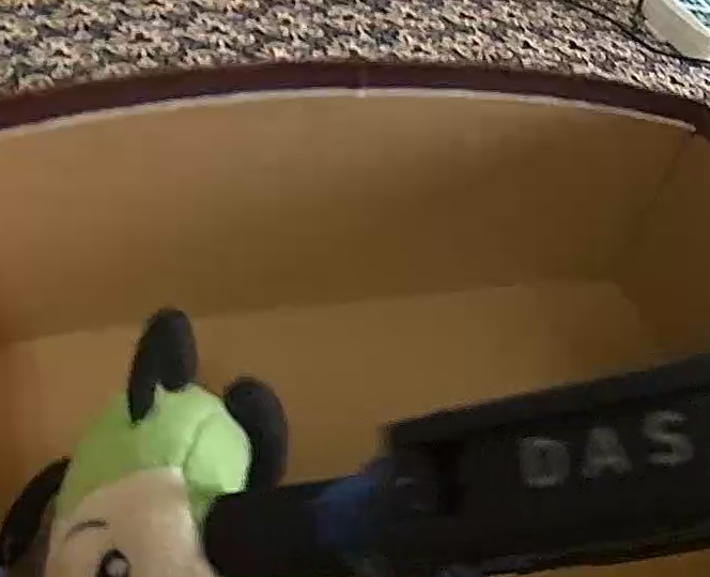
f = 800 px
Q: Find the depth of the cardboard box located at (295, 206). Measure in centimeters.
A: Around 29.5 cm.
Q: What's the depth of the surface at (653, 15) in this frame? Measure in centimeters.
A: Close to 65.5 cm.
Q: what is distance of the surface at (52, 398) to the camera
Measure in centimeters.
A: Estimated at 27.1 cm.
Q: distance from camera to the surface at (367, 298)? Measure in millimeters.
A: 342 mm from the camera.
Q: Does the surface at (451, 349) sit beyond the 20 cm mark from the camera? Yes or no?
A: yes
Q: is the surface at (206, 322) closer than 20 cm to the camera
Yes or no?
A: no
